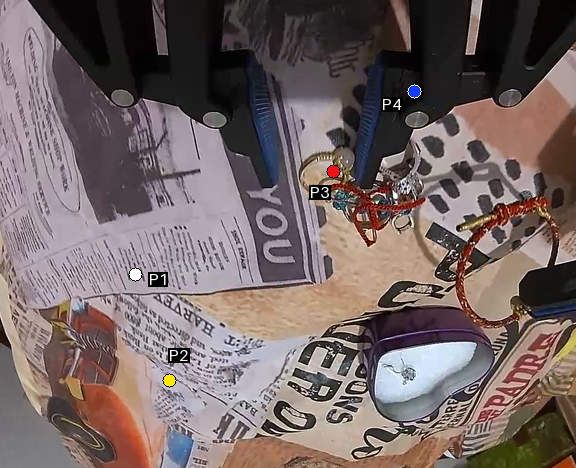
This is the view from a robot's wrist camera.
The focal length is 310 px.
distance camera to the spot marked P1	191 mm
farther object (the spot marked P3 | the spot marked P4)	the spot marked P3
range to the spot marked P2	285 mm
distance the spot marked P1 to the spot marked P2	159 mm
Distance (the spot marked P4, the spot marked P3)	60 mm
